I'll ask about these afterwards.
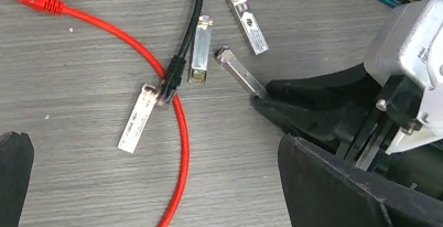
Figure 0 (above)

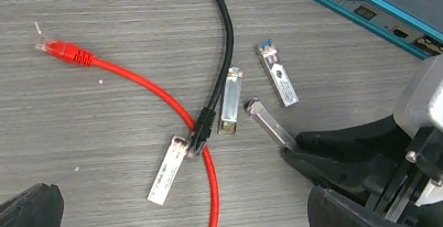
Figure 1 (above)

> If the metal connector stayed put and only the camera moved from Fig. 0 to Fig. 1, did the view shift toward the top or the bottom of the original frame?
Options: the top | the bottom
the top
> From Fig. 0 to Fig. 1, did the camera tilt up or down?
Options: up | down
up
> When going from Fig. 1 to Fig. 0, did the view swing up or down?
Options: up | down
down
